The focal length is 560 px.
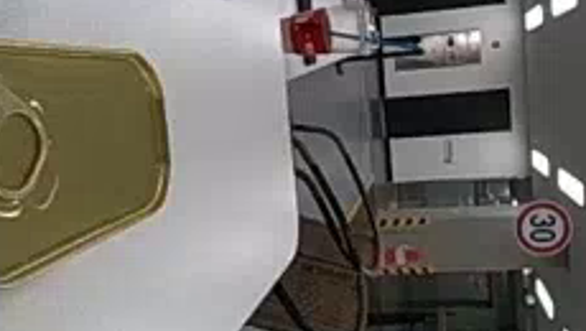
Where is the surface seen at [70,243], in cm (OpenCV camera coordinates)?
(-6.0, 2.1, 15.3)

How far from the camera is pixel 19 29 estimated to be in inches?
8.25

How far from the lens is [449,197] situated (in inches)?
359.18

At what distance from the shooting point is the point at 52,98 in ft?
0.494

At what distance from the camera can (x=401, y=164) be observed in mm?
9120

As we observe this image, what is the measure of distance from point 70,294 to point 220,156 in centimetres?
17.9

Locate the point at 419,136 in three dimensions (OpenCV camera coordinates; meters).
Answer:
(2.075, -0.484, 8.944)

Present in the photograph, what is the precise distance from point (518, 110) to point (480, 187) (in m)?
1.389

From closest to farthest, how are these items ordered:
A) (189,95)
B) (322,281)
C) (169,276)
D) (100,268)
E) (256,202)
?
(100,268) → (169,276) → (189,95) → (256,202) → (322,281)

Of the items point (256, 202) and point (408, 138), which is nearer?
point (256, 202)

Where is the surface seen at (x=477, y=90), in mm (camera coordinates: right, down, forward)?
(2940, -1198, 8585)

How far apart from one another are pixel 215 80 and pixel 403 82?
8.685m

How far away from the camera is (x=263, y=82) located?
505mm

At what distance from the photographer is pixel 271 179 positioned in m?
0.510

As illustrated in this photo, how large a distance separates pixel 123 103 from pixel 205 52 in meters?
0.201

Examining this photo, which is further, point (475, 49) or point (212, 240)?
point (475, 49)

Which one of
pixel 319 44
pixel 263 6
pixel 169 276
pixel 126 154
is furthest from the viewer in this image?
pixel 319 44

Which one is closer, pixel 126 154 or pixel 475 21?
pixel 126 154

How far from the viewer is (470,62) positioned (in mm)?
8498

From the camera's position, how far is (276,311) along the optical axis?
4.097 ft

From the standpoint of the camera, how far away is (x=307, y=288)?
1455 millimetres

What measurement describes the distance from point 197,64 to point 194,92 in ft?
0.065

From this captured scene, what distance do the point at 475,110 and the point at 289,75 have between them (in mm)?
8234
